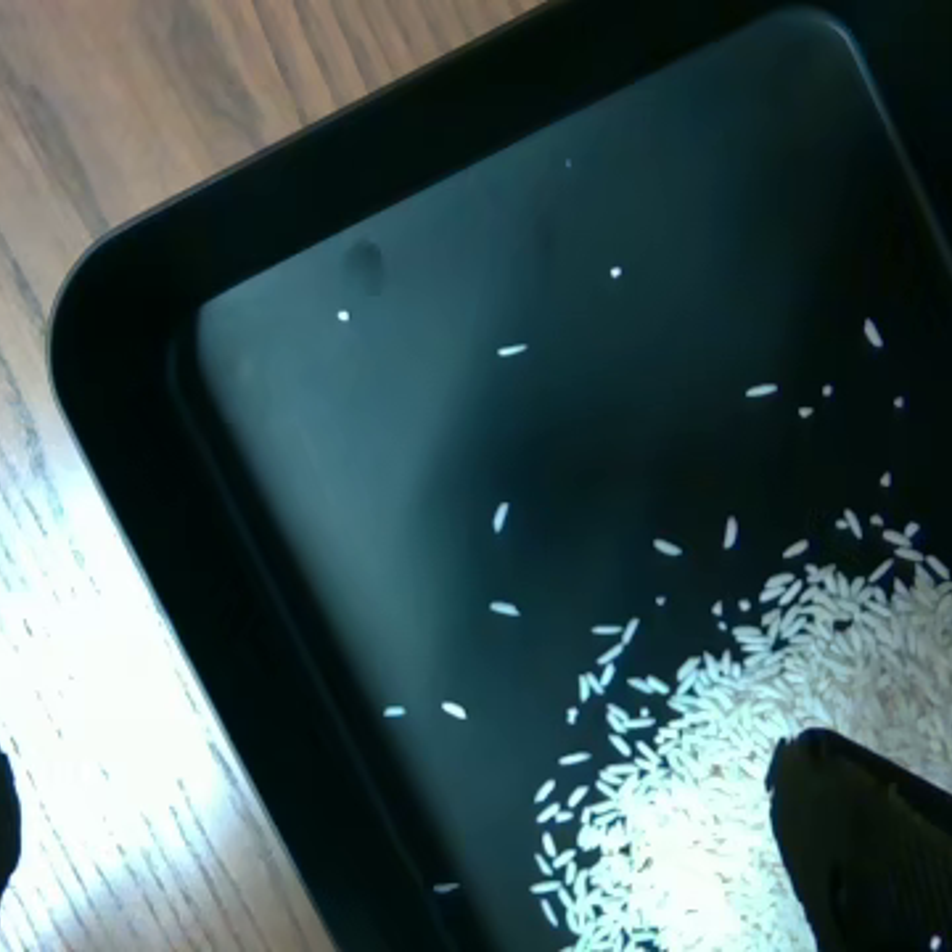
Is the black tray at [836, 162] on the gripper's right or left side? right
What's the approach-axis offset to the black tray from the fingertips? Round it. 0.12 m
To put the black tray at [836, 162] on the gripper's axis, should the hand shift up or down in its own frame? up
